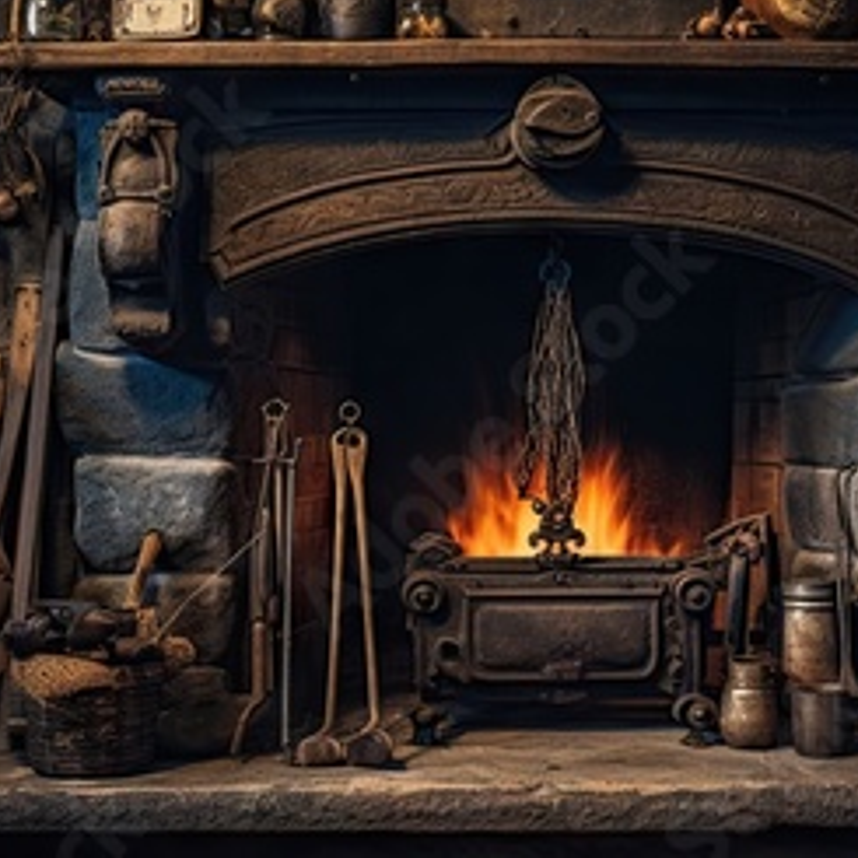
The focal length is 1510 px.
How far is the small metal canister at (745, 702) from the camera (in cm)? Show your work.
Edge pixels: (748, 654), (748, 749)
Physical span ≈ 19.1 cm
Apparent span = 749 − 654 = 95 px
Distance = focal length × physical span / apparent span = 1510 × 19.1 / 95 = 303.6 cm
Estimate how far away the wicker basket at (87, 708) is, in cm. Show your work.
Edge pixels: (13, 682), (161, 682)
Physical span ≈ 27.3 cm
Apparent span = 161 − 13 = 148 px
Distance = focal length × physical span / apparent span = 1510 × 27.3 / 148 = 278.5 cm
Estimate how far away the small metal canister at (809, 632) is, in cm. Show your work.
Edge pixels: (810, 579), (809, 684)
Physical span ≈ 21.7 cm
Apparent span = √((810 − 809)² + (684 − 579)²) = 105 px
Distance = focal length × physical span / apparent span = 1510 × 21.7 / 105 = 312.1 cm
